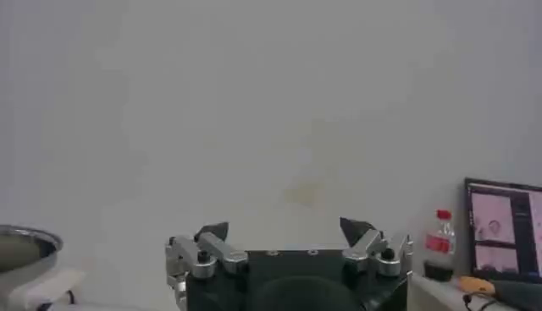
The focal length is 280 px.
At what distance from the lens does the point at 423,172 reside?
0.71 m

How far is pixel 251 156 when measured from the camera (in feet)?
2.22

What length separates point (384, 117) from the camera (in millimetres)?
702

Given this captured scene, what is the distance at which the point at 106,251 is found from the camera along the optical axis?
654 millimetres

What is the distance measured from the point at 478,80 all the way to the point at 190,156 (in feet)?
2.54

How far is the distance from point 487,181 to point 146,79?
908 millimetres

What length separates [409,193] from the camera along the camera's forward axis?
2.323 feet

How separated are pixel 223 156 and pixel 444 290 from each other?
22.55 inches

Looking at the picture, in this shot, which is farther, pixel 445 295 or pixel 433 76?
pixel 433 76

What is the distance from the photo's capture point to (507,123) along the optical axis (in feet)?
2.40

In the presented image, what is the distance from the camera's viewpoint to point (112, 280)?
65.3 centimetres

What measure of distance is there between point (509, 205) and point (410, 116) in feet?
1.13

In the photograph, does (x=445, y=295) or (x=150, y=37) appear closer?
(x=445, y=295)

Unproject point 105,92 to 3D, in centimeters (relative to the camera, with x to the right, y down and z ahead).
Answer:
(-41.0, -16.4, 67.0)

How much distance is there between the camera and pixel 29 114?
66.7 cm

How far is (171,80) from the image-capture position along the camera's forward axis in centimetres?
66.9

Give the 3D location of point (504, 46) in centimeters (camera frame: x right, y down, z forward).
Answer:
(62.0, -30.4, 73.2)

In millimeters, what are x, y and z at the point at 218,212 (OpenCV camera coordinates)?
(-131, 129, 670)

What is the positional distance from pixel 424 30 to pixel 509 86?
280 mm

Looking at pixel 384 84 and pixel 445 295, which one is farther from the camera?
pixel 384 84

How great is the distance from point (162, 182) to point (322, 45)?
0.52 m
